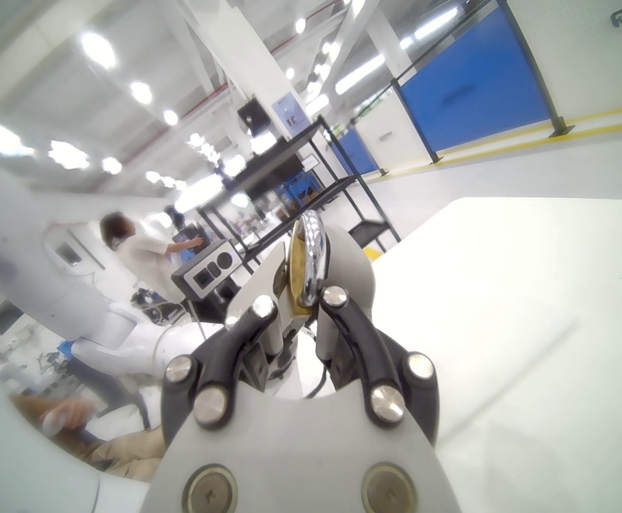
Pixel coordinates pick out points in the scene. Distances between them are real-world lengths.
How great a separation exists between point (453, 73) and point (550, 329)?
268.6 cm

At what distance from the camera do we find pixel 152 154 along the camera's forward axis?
4265 millimetres

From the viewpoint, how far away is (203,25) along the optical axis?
85.42 inches

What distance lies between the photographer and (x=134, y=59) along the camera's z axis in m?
2.611

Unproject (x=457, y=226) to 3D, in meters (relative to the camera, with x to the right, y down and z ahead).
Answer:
(0.354, -0.050, 0.538)

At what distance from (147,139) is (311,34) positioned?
344.6 centimetres

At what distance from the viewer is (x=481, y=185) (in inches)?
71.95

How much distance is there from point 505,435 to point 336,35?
5944mm

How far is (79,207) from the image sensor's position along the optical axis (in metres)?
3.886

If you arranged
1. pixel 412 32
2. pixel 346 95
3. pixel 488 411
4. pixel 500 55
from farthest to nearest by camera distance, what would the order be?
pixel 346 95 → pixel 412 32 → pixel 500 55 → pixel 488 411

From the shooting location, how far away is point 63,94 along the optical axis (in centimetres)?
239.5

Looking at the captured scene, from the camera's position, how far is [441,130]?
8.498ft

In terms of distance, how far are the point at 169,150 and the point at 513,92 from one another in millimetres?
5193

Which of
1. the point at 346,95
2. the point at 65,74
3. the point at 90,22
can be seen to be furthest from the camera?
the point at 346,95

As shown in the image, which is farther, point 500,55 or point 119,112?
point 119,112

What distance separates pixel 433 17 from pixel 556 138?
119.32 inches

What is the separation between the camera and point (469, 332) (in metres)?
0.314

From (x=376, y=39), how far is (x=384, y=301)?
5249mm

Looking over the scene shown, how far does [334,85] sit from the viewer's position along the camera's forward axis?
16.813 feet

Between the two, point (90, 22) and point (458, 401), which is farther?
point (90, 22)

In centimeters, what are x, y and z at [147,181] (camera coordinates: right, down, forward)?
(-337.6, -140.2, 485.1)

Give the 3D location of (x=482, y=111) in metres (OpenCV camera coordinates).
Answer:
(1.634, -1.267, 2.063)

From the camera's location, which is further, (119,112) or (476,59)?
(119,112)
